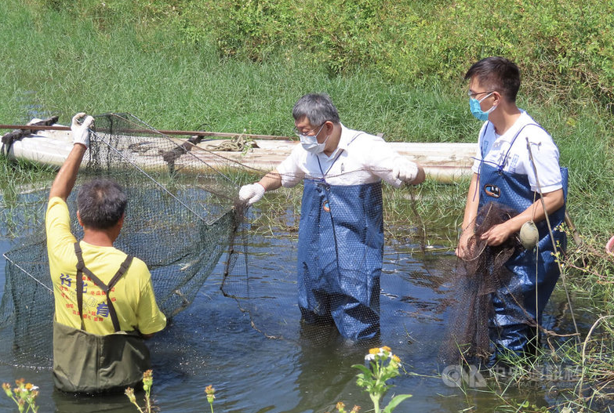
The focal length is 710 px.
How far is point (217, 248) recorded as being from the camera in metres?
4.43

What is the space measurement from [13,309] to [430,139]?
570 centimetres

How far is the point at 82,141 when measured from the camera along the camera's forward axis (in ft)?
13.2

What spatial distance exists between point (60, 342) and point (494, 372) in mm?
2377

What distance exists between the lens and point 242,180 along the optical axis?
7421 mm

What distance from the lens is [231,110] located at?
376 inches

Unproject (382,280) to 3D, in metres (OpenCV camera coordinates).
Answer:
(0.62, 0.61, 5.83)

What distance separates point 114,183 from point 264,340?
1.86 m

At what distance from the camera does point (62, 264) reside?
337cm

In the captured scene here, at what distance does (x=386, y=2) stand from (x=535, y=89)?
361 centimetres

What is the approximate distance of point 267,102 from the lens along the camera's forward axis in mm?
9659

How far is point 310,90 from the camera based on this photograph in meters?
9.98

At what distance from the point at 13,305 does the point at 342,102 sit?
5.89 metres

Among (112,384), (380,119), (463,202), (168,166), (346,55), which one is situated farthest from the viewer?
(346,55)

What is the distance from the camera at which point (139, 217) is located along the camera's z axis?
468cm

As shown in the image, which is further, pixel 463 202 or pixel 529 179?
pixel 463 202

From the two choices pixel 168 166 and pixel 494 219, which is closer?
pixel 494 219

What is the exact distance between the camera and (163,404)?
13.1 feet

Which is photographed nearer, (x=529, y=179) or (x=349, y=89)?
(x=529, y=179)

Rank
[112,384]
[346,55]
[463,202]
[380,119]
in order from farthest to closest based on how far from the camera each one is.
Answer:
[346,55] > [380,119] > [463,202] > [112,384]

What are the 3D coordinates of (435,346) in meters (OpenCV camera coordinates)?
(0.86, 0.93, 4.70)

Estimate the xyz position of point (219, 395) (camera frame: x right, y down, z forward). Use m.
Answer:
(-0.51, 1.10, 4.12)

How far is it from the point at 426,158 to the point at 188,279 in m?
4.05
